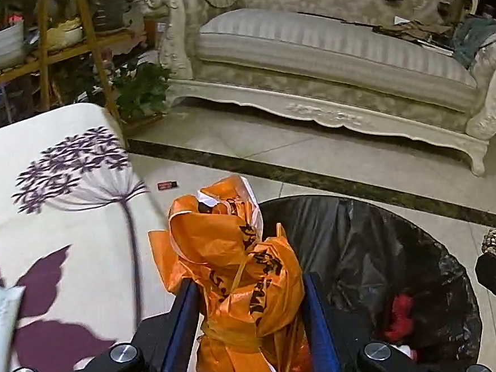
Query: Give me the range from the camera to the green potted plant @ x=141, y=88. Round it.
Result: 1.33 metres
